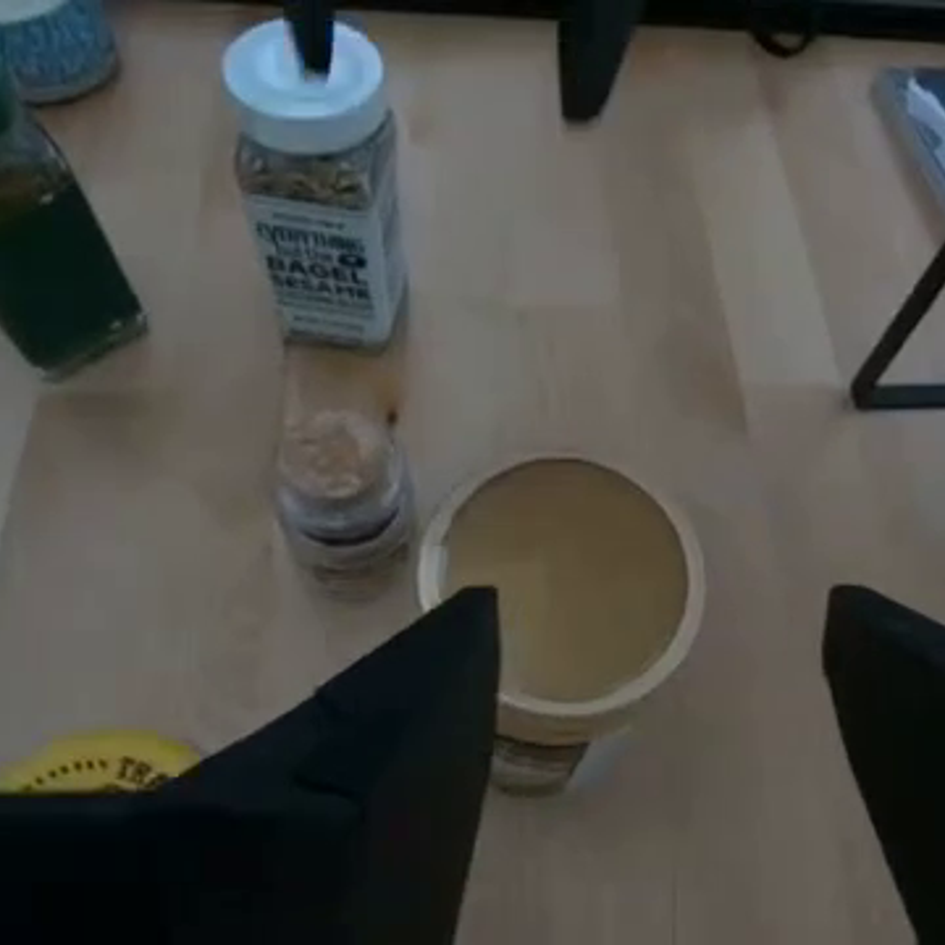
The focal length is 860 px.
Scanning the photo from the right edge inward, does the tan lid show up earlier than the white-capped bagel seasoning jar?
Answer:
yes
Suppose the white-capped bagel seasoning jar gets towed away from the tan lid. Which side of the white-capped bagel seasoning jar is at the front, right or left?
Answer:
left
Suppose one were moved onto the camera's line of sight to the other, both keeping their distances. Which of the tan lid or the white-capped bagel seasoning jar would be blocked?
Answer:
the white-capped bagel seasoning jar
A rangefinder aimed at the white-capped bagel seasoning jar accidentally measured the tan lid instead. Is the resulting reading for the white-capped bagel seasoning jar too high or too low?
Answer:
too low
